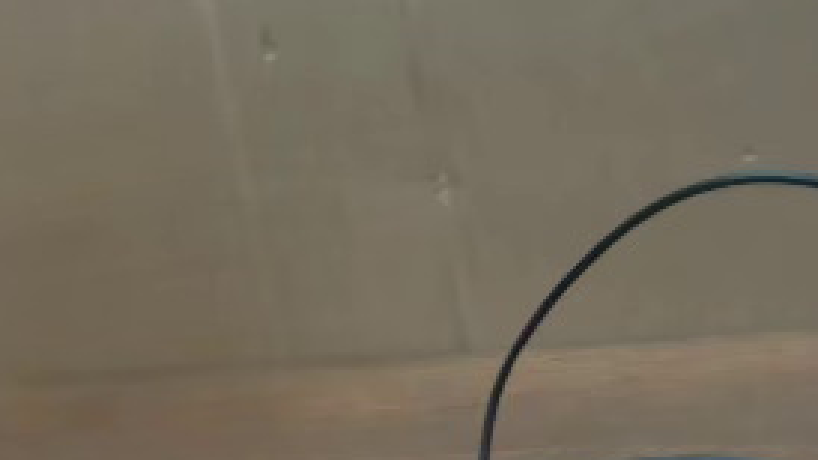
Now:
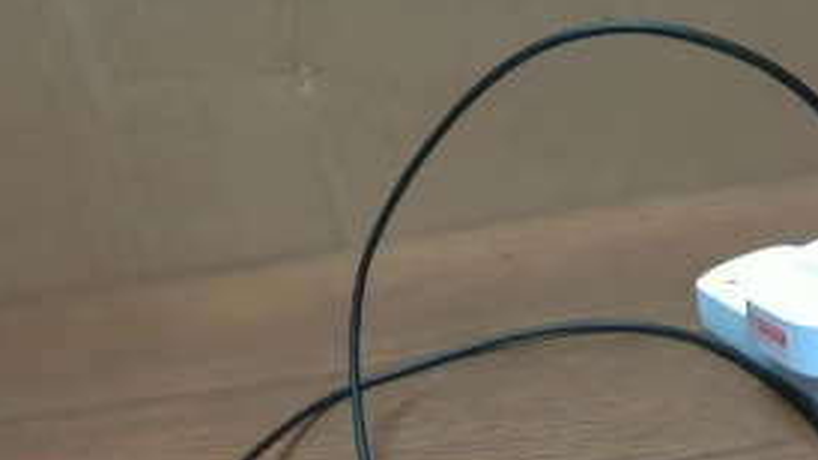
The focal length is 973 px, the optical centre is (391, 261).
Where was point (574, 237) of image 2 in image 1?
[702, 365]
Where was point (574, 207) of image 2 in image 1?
[702, 334]
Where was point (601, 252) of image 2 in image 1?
[730, 384]
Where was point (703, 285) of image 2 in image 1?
out of view
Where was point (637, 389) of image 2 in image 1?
out of view
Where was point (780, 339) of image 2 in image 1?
out of view
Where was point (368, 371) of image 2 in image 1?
out of view
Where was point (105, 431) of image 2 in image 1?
out of view
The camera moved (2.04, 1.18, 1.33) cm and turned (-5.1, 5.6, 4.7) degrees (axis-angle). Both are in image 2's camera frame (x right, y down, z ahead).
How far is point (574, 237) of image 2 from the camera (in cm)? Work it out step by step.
Same point in image 1: (702, 365)
Lens distortion: small
Without the rotation = (702, 365) rotated by (5.1, -5.6, -4.7) degrees = (603, 255)
Shift in x = 603 − 574 = 29 px
Pixels from centre = 603 − 391 = 212 px
Depth = (focal length × move right − pixels from centre × move ahead) / shift = (973 × 2.04 − 212 × 1.33) / 29 = (1984.92 − 281.96) / 29 = 1702.96 / 29 = 58.7 cm
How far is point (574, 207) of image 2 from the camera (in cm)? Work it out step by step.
Same point in image 1: (702, 334)
Lens distortion: small
Without the rotation = (702, 334) rotated by (5.1, -5.6, -4.7) degrees = (601, 225)
Shift in x = 601 − 574 = 27 px
Pixels from centre = 601 − 391 = 210 px
Depth = (focal length × move right − pixels from centre × move ahead) / shift = (973 × 2.04 − 210 × 1.33) / 27 = (1984.92 − 279.3) / 27 = 1705.62 / 27 = 63.2 cm
